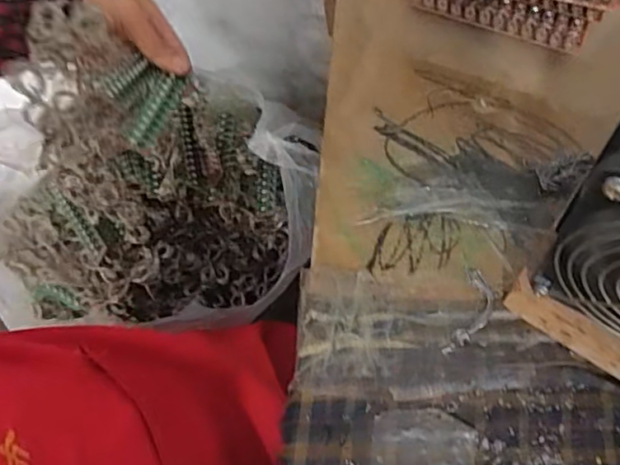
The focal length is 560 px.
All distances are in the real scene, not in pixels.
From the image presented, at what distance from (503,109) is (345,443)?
9.20 inches

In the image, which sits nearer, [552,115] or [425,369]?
[425,369]

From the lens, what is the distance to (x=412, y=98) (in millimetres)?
373

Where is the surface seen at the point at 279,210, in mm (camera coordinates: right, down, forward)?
(-26, -21, 613)

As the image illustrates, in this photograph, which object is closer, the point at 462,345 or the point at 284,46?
the point at 462,345

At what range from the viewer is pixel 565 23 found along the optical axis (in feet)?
1.183

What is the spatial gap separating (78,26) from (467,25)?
272 millimetres

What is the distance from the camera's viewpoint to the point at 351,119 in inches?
14.67

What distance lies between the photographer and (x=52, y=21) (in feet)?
1.421

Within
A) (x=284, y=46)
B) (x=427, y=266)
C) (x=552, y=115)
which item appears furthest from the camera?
(x=284, y=46)

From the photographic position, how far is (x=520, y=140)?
0.351 m

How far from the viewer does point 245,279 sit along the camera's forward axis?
26.71 inches

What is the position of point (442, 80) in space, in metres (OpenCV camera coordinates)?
(0.092, -0.102, 0.375)

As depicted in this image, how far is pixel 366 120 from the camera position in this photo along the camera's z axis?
372mm

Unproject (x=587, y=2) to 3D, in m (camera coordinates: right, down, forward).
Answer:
(0.160, -0.132, 0.307)

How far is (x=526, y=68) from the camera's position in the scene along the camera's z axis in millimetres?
369

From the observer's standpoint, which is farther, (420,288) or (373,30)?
(373,30)

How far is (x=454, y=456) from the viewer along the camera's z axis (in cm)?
27.8

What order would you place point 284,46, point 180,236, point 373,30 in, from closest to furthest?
point 373,30 < point 180,236 < point 284,46

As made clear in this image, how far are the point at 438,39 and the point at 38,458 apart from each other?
0.334 m

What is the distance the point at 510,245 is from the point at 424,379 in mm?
99

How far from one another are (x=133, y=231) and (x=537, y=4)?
1.336ft

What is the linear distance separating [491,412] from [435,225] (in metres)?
0.115
